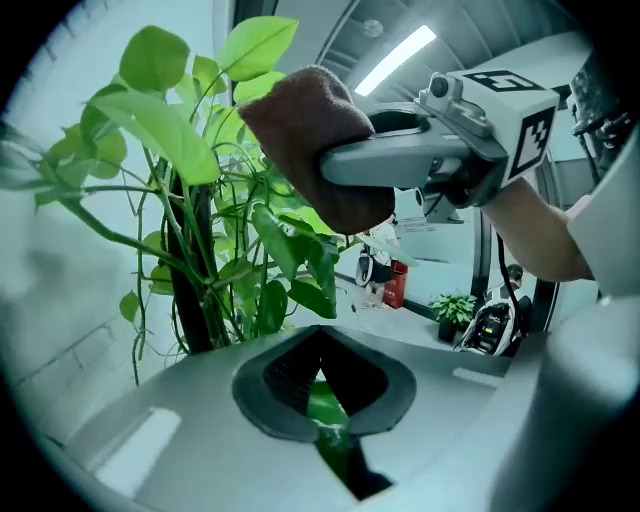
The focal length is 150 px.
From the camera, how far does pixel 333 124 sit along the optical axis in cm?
8.9

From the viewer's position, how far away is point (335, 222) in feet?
0.443

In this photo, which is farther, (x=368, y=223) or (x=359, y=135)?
(x=368, y=223)

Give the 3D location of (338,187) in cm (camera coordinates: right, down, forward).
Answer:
(1.6, -5.6, 12.2)

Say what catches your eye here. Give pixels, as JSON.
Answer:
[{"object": "green leaf", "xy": [329, 415]}]

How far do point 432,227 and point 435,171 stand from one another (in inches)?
94.87

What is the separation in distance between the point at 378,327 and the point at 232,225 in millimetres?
2149

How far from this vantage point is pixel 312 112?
78 millimetres

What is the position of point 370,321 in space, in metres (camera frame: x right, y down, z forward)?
(0.741, 1.014, 2.039)

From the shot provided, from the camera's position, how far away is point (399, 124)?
0.112m

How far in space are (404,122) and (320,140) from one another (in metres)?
0.096

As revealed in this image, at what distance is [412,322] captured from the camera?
1834mm

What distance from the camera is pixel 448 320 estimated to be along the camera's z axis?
121.5 cm

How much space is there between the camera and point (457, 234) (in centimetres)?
157.9

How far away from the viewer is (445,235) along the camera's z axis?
173.7 cm

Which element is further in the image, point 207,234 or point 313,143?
point 207,234

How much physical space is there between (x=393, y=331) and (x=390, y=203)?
2128 mm

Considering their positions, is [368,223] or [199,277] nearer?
[368,223]
